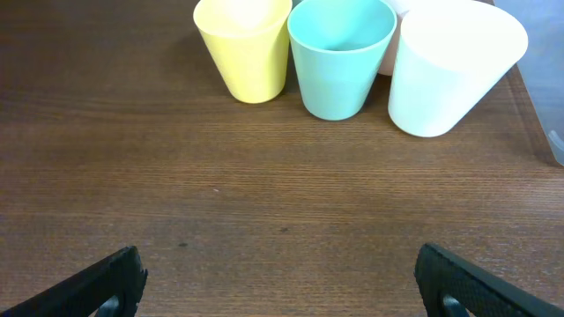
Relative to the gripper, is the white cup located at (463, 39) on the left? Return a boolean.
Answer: False
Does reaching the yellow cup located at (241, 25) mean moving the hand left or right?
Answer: Left.
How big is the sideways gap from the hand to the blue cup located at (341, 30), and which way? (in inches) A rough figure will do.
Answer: Right 2 in.
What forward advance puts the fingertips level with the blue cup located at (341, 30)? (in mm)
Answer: 199 mm.
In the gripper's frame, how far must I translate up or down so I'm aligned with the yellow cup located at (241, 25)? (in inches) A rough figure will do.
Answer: Up 3 in.
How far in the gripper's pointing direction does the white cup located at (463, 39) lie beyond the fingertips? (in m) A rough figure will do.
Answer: 0.14 m.
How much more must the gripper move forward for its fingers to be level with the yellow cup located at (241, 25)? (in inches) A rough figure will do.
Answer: 9 in.
